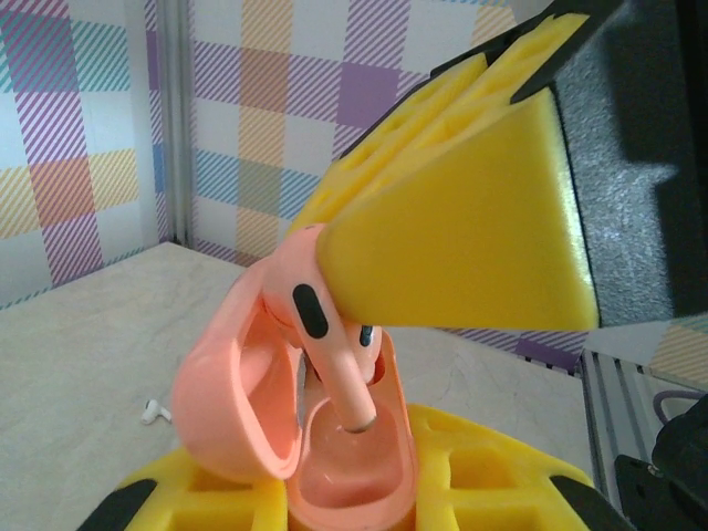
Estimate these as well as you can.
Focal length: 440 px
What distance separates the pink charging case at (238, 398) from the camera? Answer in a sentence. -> Relative to the camera, the pink charging case at (238, 398) sits at a depth of 5.3 centimetres.
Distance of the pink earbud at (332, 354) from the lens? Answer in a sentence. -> The z-distance from the camera to the pink earbud at (332, 354) is 6.3 centimetres.
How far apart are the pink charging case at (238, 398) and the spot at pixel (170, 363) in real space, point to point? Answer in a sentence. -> The distance of the pink charging case at (238, 398) from the spot at pixel (170, 363) is about 49.7 centimetres.
